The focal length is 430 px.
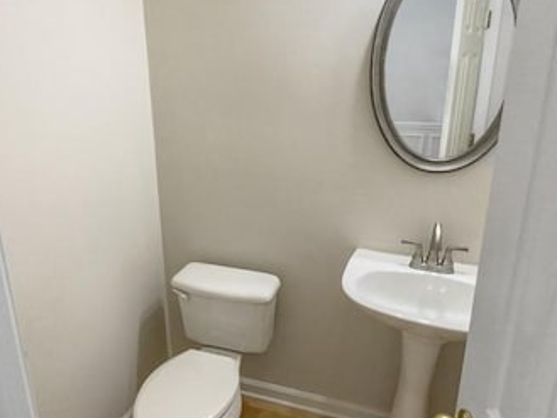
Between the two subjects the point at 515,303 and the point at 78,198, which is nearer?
the point at 515,303

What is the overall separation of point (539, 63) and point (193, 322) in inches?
59.8

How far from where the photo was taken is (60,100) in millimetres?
1272

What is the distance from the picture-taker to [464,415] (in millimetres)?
707

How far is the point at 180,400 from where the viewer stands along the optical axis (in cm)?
141

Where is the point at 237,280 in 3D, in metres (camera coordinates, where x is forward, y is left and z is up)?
(1.69, 0.16, -0.28)

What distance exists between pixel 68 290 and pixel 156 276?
0.52 metres

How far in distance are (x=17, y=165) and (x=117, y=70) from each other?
0.52m

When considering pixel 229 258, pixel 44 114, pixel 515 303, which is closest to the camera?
pixel 515 303

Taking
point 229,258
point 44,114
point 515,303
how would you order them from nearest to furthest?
point 515,303
point 44,114
point 229,258

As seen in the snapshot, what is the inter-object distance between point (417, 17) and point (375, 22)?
13 centimetres

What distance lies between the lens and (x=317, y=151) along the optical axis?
1.57 metres

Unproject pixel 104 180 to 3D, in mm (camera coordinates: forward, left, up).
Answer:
(1496, 614, 101)

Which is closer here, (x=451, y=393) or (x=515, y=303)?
(x=515, y=303)

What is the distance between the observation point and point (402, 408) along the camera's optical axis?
1567 millimetres

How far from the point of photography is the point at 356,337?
1.75 meters

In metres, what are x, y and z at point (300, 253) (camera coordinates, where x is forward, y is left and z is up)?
(1.71, -0.08, -0.18)

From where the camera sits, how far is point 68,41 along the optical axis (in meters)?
1.28

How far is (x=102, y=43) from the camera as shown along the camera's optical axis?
4.63 ft

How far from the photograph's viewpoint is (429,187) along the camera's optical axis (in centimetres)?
149

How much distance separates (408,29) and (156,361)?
1713 millimetres

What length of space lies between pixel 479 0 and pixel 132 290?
1.60 metres

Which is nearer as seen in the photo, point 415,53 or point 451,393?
point 415,53
